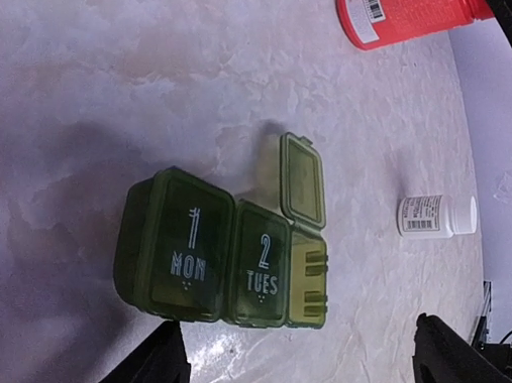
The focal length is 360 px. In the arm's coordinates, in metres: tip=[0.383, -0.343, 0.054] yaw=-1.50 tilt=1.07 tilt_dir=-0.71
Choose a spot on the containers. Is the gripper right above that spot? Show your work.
Containers: at (223, 257)
Going straight down, the gripper lands at: (253, 328)
Offset right in the picture ~ -0.013 m
Offset up in the picture ~ 0.024 m
Picture right, in the arm's axes = (cos(yaw), sin(yaw)) = (cos(-1.50), sin(-1.50)) = (0.071, -0.997)
Picture up, in the arm's axes = (-sin(yaw), cos(yaw)) = (0.997, 0.071)
Move = offset right * picture right + offset up * picture up = -0.013 * (0.071, -0.997) + 0.024 * (0.997, 0.071) = (0.023, 0.015) m
Target = tip + move = (0.383, -0.343) + (0.023, 0.015) = (0.406, -0.328) m
Distance to move = sqrt(0.023**2 + 0.015**2) = 0.027 m
Lined up (within 0.02 m)? 0.027 >= 0.02, so no
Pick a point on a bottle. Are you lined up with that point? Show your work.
Bottle: at (410, 0)
Going straight down, the gripper lands at: (253, 328)
Offset right in the picture ~ 0.102 m
Offset up in the picture ~ 0.171 m
Picture right, in the arm's axes = (cos(yaw), sin(yaw)) = (cos(-1.50), sin(-1.50)) = (0.071, -0.997)
Picture up, in the arm's axes = (-sin(yaw), cos(yaw)) = (0.997, 0.071)
Move = offset right * picture right + offset up * picture up = 0.102 * (0.071, -0.997) + 0.171 * (0.997, 0.071) = (0.178, -0.090) m
Target = tip + move = (0.383, -0.343) + (0.178, -0.090) = (0.561, -0.433) m
Distance to move = sqrt(0.178**2 + (-0.090)**2) = 0.199 m
Lined up (within 0.02 m)? 0.199 >= 0.02, so no
